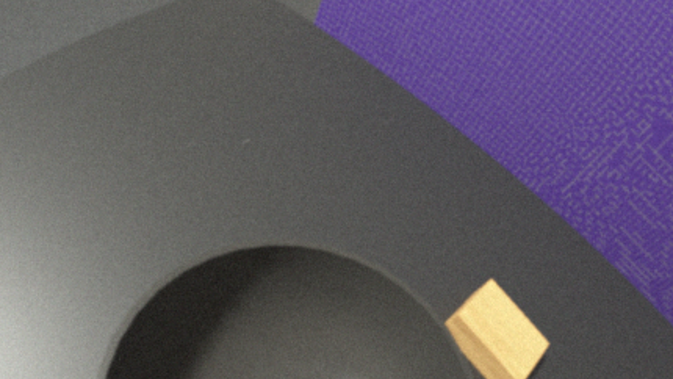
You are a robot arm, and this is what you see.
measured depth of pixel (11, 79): 25.6cm
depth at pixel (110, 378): 13.8cm
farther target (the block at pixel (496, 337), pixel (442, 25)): pixel (442, 25)
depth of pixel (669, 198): 42.9cm
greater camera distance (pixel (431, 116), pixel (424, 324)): pixel (431, 116)
